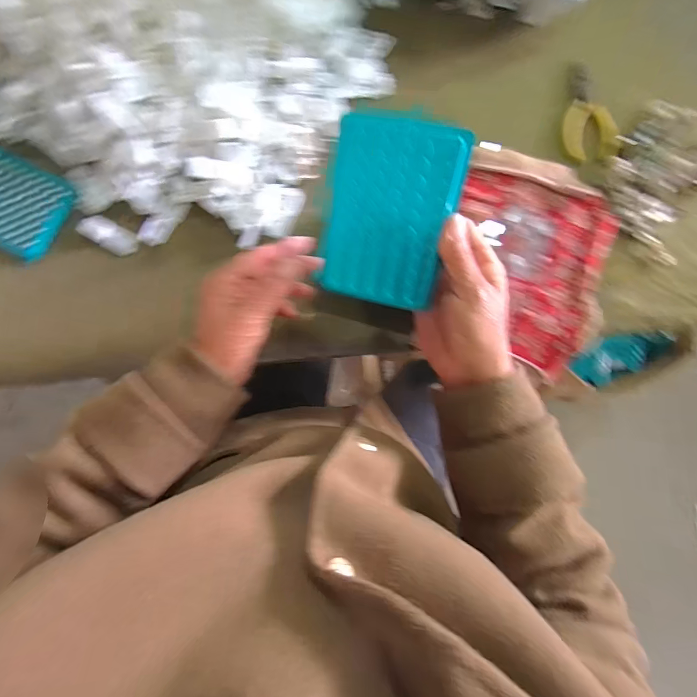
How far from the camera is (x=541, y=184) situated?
1.365 ft

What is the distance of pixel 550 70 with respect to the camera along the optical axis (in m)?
0.446

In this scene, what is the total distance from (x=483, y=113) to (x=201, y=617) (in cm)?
57.5

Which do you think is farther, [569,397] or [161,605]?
[569,397]

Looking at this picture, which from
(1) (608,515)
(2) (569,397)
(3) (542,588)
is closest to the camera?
(3) (542,588)

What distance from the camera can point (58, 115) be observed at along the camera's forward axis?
39.3 cm

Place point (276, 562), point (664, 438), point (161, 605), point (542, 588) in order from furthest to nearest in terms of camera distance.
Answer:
point (664, 438) → point (542, 588) → point (276, 562) → point (161, 605)

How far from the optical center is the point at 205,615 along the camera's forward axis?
7.15 inches

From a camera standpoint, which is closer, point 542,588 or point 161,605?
point 161,605

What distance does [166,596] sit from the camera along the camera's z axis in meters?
0.179

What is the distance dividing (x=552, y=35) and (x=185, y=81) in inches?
16.28

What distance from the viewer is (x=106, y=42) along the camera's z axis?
15.30 inches

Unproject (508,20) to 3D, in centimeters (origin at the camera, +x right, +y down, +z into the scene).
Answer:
(18.5, -37.8, 44.4)

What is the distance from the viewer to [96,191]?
0.413 m

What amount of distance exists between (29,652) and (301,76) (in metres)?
0.498

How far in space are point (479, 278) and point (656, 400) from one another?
114.5 centimetres

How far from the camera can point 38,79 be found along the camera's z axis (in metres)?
0.391

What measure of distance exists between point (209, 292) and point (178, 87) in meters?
0.251

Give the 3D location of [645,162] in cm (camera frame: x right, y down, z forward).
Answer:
(32.4, -20.3, 42.0)

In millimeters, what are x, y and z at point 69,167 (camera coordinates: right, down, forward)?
(-303, -197, 419)

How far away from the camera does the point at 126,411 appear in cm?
28.5

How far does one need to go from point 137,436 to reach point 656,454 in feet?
4.515
